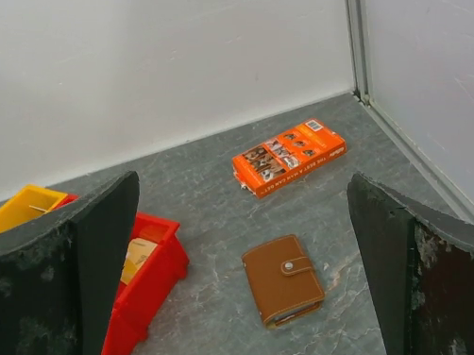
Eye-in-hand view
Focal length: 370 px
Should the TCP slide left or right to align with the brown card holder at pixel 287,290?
right
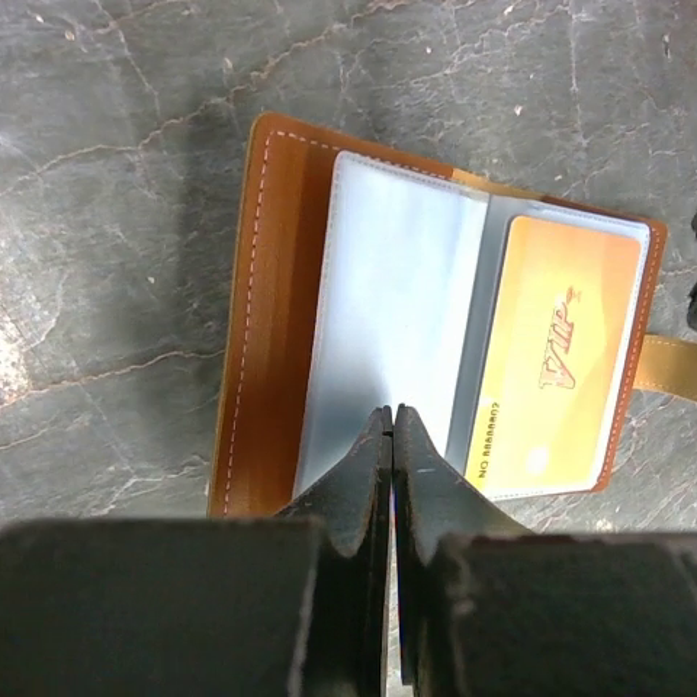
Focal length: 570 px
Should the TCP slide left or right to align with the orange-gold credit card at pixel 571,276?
right
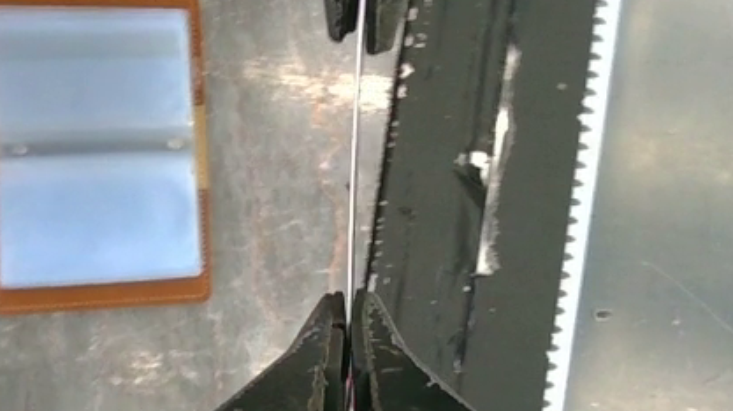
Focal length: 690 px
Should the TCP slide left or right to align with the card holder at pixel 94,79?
left
